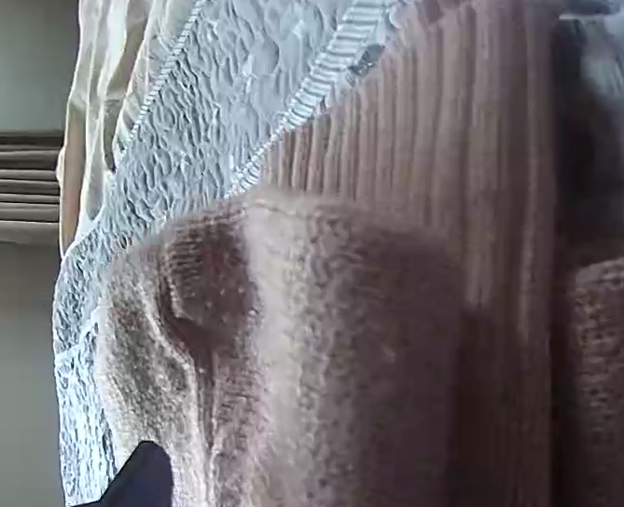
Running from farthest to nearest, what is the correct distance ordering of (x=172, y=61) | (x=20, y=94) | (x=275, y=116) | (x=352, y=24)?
(x=20, y=94) → (x=172, y=61) → (x=275, y=116) → (x=352, y=24)

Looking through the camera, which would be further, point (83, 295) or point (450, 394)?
point (83, 295)

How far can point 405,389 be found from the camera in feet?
0.227

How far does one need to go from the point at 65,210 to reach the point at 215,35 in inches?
27.60

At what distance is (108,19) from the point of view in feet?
2.730

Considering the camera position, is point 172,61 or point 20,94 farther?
point 20,94

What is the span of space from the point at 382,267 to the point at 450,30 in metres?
0.052

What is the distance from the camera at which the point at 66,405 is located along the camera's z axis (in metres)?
0.971

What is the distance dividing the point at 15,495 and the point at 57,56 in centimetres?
137.1

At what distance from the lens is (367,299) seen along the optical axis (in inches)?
2.78

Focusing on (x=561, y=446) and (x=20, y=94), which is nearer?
(x=561, y=446)

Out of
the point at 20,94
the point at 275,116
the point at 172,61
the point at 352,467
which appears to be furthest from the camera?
the point at 20,94

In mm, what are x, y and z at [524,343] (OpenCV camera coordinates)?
(30, 13, 77)

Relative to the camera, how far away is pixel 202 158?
427 mm

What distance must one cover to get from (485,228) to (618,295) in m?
0.022

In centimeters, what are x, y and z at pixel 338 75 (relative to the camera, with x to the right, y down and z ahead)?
(0.8, -6.2, 19.3)

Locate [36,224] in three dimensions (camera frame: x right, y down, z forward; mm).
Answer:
(-774, -90, 1479)

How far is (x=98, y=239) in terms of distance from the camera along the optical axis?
744 millimetres

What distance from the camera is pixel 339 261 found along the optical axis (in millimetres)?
72

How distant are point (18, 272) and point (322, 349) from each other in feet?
5.668

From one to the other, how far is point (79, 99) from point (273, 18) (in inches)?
30.18

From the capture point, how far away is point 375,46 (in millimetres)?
164

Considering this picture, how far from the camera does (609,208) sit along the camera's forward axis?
0.087 metres
